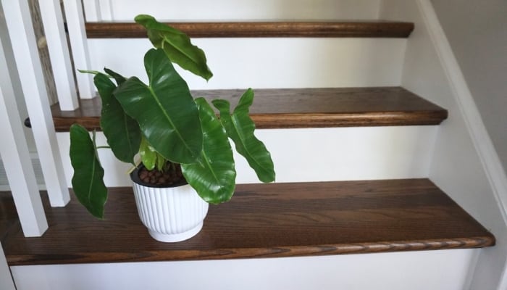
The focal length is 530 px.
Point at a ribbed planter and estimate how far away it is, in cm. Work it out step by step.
Position in the image: (169, 210)
Endpoints: (134, 193), (201, 226)
Span in pixels = √((201 − 134)² + (226 − 193)²) = 75 px
Physical span ≈ 18.0 cm
Distance from the camera = focal length × physical span ÷ span in pixels = 530 × 18.0 ÷ 75 = 127.2 cm
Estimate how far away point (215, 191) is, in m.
1.15
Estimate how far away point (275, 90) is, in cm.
170.7
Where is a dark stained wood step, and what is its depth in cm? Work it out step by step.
Position in the image: (303, 107)
Endpoints: (54, 113), (445, 110)
Span in pixels = √((445 − 54)² + (113 − 110)²) = 391 px
Physical span ≈ 112.2 cm
Distance from the camera = focal length × physical span ÷ span in pixels = 530 × 112.2 ÷ 391 = 152.1 cm
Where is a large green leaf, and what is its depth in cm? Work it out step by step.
Position in the image: (163, 109)
Endpoints: (144, 57), (189, 162)
Span in pixels = √((189 − 144)² + (162 − 57)²) = 114 px
Physical span ≈ 22.5 cm
Distance from the camera = focal length × physical span ÷ span in pixels = 530 × 22.5 ÷ 114 = 104.6 cm
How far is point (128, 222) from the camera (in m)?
1.41
